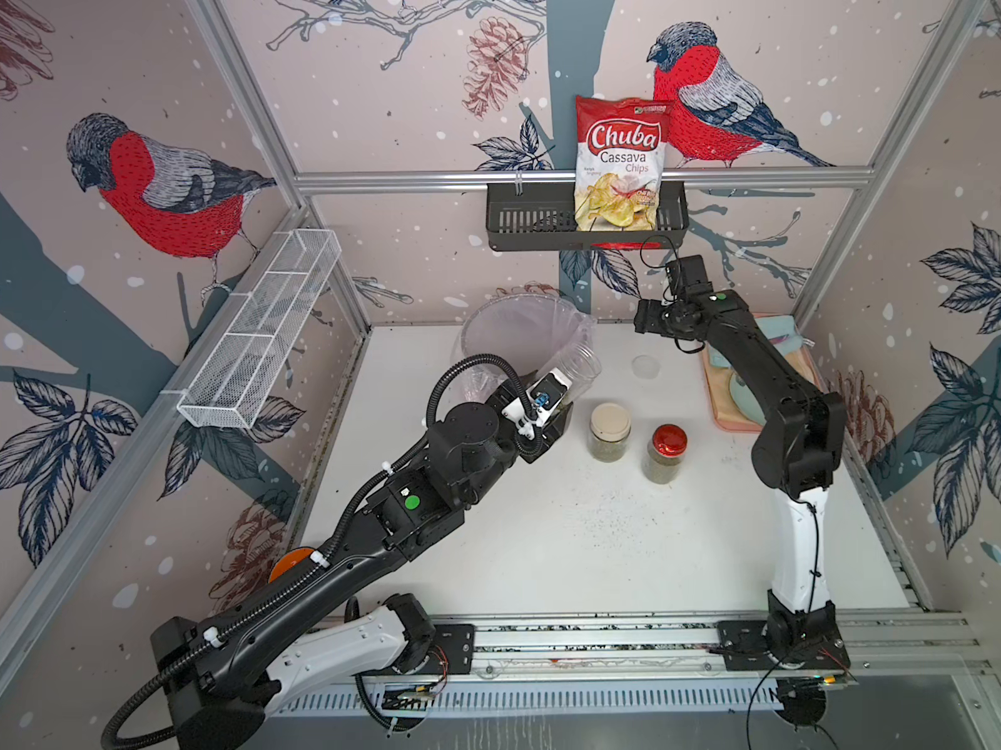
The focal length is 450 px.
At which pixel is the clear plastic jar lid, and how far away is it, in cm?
(644, 367), 115.4 cm
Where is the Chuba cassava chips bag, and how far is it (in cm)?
(620, 141), 85.8 cm
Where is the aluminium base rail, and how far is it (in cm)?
(506, 644), 76.3 cm
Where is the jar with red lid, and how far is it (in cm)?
(665, 453), 84.9 cm
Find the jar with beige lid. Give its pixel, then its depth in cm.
(610, 425), 90.1 cm
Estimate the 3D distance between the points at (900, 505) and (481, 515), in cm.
84.2
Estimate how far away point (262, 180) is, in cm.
88.8
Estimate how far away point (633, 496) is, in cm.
92.3
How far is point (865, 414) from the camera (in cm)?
102.0
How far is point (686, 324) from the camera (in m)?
0.739
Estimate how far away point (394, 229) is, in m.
1.076
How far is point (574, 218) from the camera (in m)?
0.933
